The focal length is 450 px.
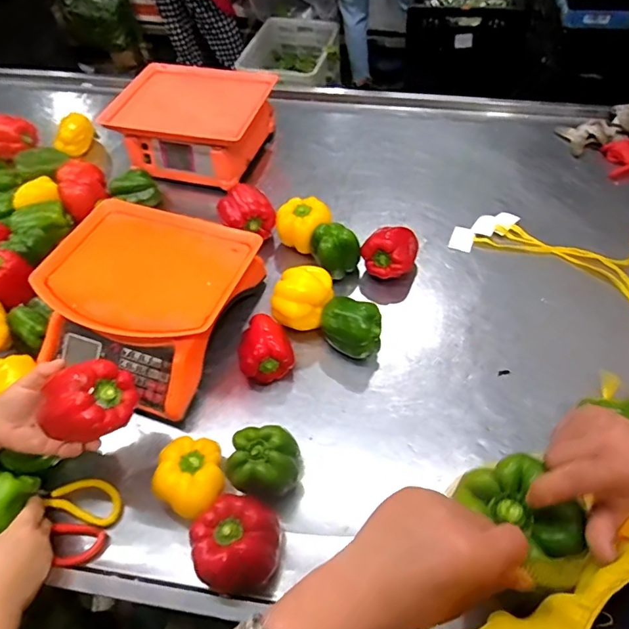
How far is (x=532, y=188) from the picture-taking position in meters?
0.887

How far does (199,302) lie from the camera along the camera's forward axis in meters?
0.659

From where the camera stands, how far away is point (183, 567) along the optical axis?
0.542 meters

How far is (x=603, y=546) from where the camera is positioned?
28.0cm

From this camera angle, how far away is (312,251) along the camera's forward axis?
80.4 cm

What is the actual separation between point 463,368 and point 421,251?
0.804 feet

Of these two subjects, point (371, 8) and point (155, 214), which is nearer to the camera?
point (155, 214)

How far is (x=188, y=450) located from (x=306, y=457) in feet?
0.518

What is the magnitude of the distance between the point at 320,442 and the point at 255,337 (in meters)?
0.177

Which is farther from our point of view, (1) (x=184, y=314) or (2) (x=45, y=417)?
(1) (x=184, y=314)

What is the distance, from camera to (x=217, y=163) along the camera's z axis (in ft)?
2.982

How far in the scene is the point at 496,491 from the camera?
0.328 metres

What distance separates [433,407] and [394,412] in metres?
0.056

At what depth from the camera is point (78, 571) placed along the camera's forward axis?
0.541 metres

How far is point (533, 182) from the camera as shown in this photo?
89.4 cm

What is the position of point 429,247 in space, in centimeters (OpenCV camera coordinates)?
(21.2, -12.1, 82.1)

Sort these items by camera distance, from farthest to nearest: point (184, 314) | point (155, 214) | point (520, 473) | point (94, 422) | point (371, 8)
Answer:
point (371, 8)
point (155, 214)
point (184, 314)
point (94, 422)
point (520, 473)

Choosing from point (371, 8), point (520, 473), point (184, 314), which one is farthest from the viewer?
point (371, 8)

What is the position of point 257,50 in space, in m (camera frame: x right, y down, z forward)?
(-0.292, -1.402, 2.502)

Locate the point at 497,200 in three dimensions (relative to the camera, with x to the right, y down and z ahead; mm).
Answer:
(365, -226, 884)

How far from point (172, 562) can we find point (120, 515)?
10.3 cm

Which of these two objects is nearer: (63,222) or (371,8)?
(63,222)

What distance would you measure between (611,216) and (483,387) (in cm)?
46.5
